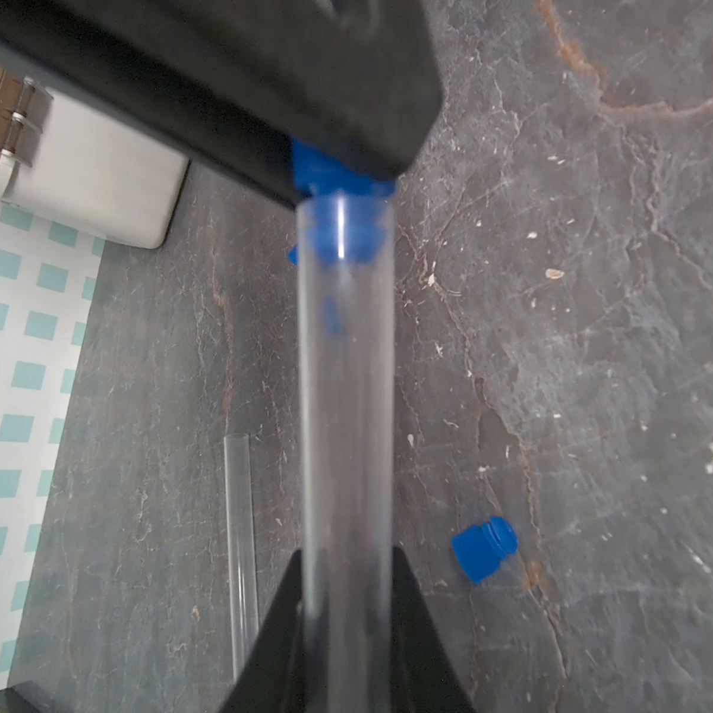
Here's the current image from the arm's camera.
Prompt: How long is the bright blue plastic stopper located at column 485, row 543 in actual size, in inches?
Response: At its longest, the bright blue plastic stopper located at column 485, row 543 measures roughly 0.9 inches.

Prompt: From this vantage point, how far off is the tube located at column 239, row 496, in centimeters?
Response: The estimated depth of the tube located at column 239, row 496 from the camera is 24.7 centimeters.

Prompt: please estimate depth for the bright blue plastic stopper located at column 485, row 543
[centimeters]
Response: From the viewpoint of this photo, the bright blue plastic stopper located at column 485, row 543 is 14.1 centimeters away.

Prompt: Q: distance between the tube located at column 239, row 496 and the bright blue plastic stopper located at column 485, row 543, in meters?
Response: The estimated distance from the bright blue plastic stopper located at column 485, row 543 to the tube located at column 239, row 496 is 0.158 meters.

